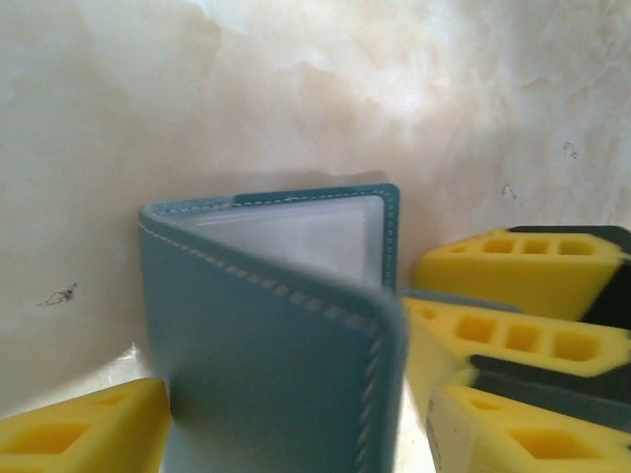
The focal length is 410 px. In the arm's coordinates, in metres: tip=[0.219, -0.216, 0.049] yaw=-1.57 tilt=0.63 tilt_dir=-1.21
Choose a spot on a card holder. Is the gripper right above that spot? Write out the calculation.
Card holder: at (272, 394)
Going straight down, the gripper lands at: (230, 341)
Gap right in the picture ≈ -0.017 m (as if seen from straight overhead; perspective puts the point's pixel right of the landing spot)
Gap up in the picture ≈ 0.017 m (as if seen from straight overhead; perspective puts the point's pixel below the landing spot)
Picture right, in the arm's axes = (cos(yaw), sin(yaw)) = (cos(-1.57), sin(-1.57)) = (0.001, -1.000)
Picture up, in the arm's axes = (-sin(yaw), cos(yaw)) = (1.000, 0.001)
Move = gap right · picture right + gap up · picture up = -0.017 · (0.001, -1.000) + 0.017 · (1.000, 0.001) = (0.017, 0.017) m
Goal = tip + move = (0.219, -0.216) + (0.017, 0.017) = (0.236, -0.199) m
Length of the move = √(0.017² + 0.017²) = 0.024 m
Lined up (within 0.02 m)? 0.024 ≥ 0.02, so no
